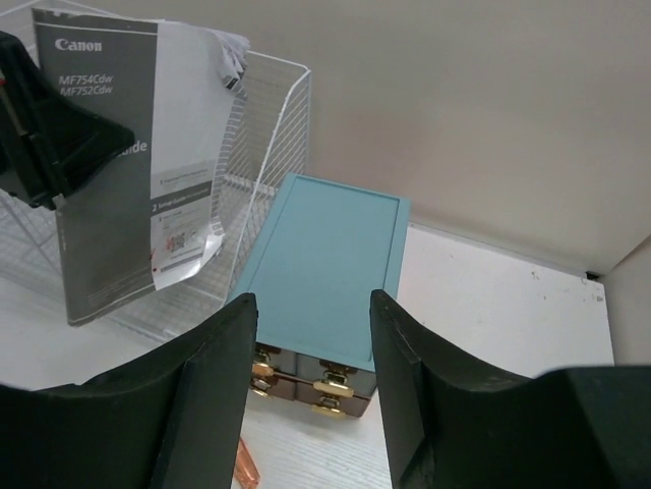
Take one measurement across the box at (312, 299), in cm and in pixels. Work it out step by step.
Actual size ≈ 26.5 cm
Edge pixels: (290, 399), (338, 184)
Apparent size = √((338 - 290)² + (399 - 184)²) = 220 px
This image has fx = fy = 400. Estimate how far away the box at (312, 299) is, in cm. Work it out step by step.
Depth = focal length · actual size / apparent size = 400 · 26.5 / 220 = 48.2 cm
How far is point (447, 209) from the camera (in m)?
0.66
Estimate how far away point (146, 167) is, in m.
0.35
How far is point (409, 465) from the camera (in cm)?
8.0
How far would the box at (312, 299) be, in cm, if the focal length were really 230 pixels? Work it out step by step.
Depth = focal length · actual size / apparent size = 230 · 26.5 / 220 = 27.7 cm
